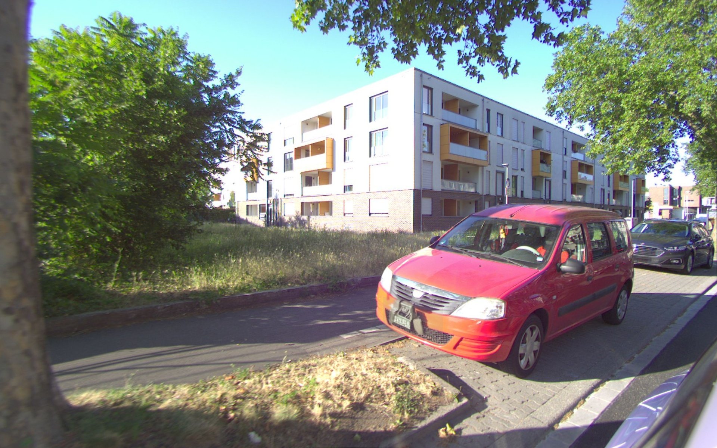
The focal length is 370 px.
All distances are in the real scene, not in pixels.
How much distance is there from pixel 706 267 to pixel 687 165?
208 feet

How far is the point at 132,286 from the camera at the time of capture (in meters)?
6.01

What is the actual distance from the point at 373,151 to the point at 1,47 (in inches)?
1260

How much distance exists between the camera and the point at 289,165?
145 ft

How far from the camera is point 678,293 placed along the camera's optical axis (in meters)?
7.36

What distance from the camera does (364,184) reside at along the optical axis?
110ft

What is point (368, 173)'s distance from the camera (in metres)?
33.1

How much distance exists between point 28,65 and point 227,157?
37.0 feet

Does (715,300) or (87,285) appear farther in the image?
(715,300)

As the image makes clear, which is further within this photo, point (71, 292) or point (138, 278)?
point (138, 278)

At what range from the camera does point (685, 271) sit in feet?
33.7

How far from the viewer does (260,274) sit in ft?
23.5

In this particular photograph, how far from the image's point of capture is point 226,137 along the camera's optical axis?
42.3 feet

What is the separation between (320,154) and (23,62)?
3640 centimetres

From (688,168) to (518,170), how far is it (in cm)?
3968

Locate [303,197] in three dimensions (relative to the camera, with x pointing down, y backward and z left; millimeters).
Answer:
(-2388, -41385, 5601)

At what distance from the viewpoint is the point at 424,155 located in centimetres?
2992

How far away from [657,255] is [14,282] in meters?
13.6

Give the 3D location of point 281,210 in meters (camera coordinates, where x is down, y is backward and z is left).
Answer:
(-1.08, -45.12, 8.76)

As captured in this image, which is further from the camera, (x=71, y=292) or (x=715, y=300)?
(x=715, y=300)

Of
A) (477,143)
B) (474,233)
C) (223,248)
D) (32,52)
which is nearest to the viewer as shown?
(32,52)

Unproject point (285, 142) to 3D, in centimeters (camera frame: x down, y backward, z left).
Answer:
(-891, -4466, 829)

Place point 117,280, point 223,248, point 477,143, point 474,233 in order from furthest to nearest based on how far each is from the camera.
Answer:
point 477,143, point 223,248, point 117,280, point 474,233
